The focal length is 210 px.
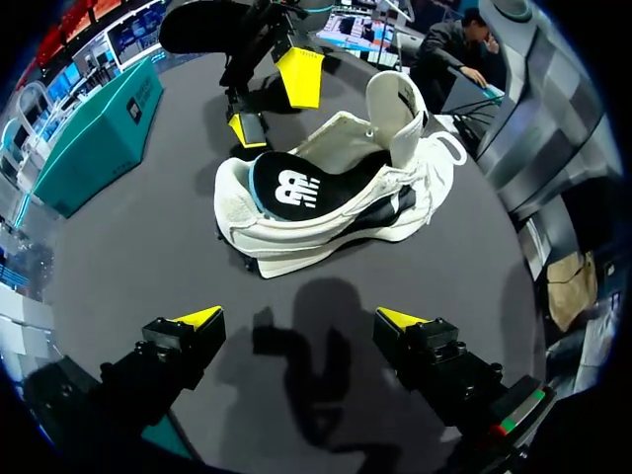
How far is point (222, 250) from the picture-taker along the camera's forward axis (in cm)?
22.5

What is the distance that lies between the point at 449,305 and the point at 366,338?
0.113 m

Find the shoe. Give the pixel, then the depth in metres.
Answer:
[326,203], 0.176 metres

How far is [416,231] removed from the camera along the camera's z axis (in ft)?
0.778

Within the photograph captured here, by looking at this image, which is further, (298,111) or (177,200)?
(298,111)

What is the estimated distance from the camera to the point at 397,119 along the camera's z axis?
14.1 centimetres

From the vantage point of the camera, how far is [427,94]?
1016 mm

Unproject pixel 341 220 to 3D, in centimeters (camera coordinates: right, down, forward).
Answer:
(2.2, -1.1, 14.8)

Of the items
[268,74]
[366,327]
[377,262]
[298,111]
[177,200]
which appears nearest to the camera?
[366,327]

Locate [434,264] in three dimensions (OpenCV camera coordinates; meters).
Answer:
(0.153, 0.034, 0.222)

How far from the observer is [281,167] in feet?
0.509

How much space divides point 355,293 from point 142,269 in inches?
10.73

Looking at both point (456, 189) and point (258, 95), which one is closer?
point (456, 189)

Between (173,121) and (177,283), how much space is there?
0.349 meters

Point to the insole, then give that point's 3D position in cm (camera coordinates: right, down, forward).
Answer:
(296,189), at (-1.0, -3.7, 16.2)

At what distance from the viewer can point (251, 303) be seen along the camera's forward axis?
0.670ft

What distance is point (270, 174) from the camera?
0.146 meters

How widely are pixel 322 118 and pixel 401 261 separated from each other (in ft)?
0.855

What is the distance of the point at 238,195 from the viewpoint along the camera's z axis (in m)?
0.120
